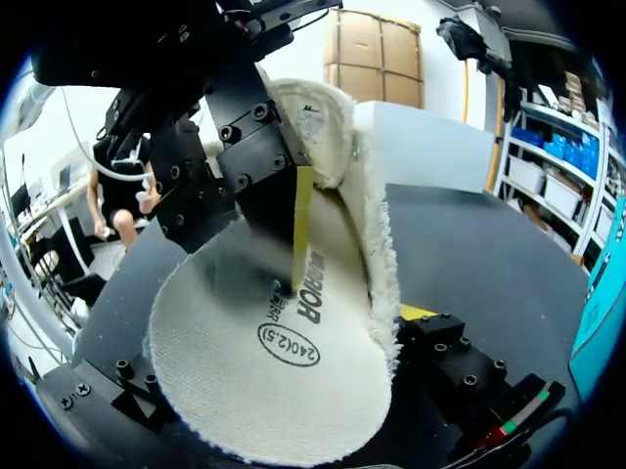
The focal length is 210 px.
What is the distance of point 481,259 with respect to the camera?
16.1cm

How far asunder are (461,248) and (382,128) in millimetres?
226

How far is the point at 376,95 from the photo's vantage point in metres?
1.211

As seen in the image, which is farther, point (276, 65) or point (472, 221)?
point (276, 65)

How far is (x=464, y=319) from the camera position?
0.349 ft

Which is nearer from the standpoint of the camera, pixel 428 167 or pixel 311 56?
pixel 428 167

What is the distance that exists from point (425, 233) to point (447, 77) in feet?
5.403

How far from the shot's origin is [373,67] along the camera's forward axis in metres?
1.100

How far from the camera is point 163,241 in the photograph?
18.4 centimetres

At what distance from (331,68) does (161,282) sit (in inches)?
59.70

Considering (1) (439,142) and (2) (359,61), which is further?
(2) (359,61)

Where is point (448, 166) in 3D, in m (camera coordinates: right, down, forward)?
(0.262, -0.127, 0.325)

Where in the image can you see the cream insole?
(265, 342)

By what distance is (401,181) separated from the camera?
13.62 inches

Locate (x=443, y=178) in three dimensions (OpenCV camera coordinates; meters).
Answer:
(0.256, -0.105, 0.339)

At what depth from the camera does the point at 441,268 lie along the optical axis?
155 mm

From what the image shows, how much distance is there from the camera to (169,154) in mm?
61

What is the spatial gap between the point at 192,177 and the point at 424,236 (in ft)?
0.692
